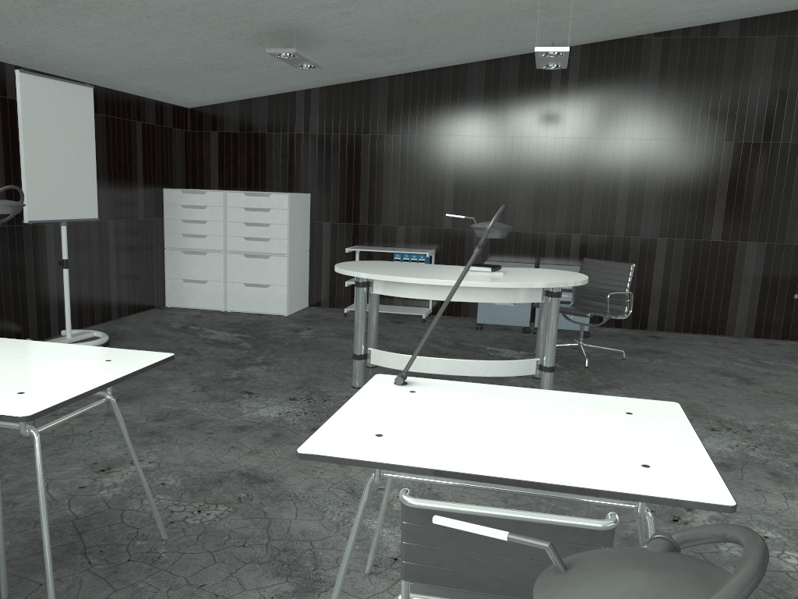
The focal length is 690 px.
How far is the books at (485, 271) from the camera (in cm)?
434.3
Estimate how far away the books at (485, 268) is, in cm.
429.5
